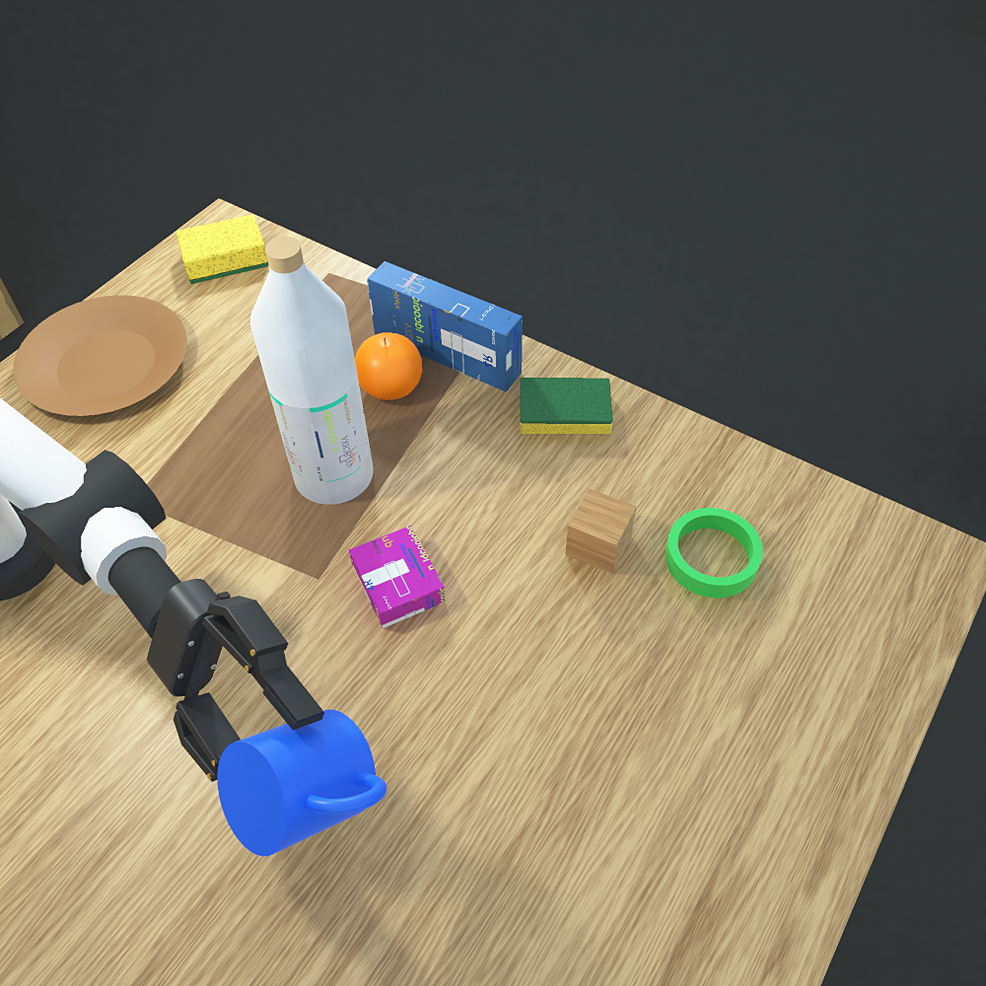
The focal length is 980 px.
camera range to the mug at pixel x=296, y=782: 65.6cm.
farther from viewpoint the cube at pixel x=599, y=530 vs the surface at x=321, y=822: The cube at pixel x=599, y=530.
the surface at x=197, y=337 farther than the box at pixel x=397, y=576 by: 24.9cm.
which nearer the surface at x=738, y=589 vs the surface at x=608, y=61: The surface at x=738, y=589.
